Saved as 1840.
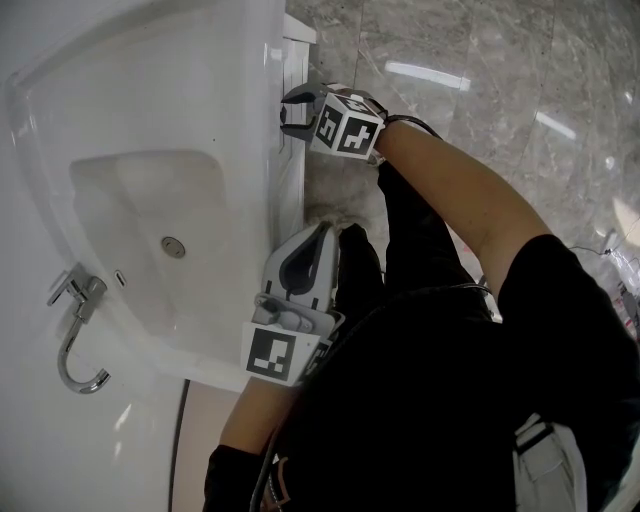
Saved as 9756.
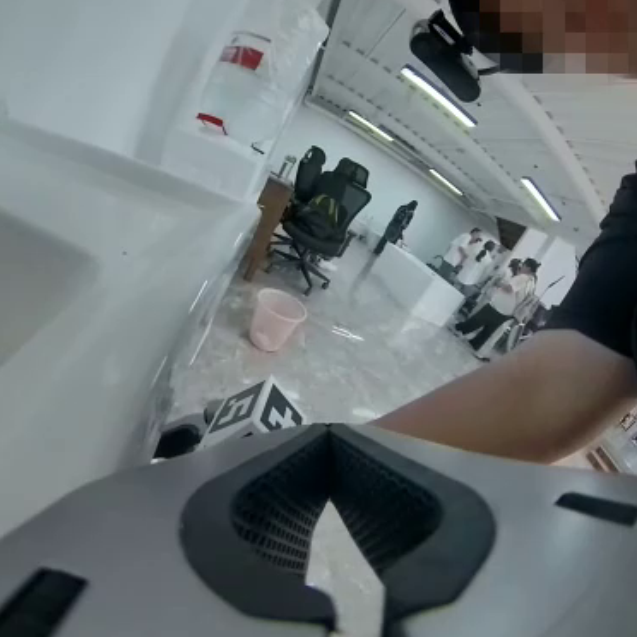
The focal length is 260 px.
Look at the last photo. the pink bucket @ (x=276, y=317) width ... 0.8 ft
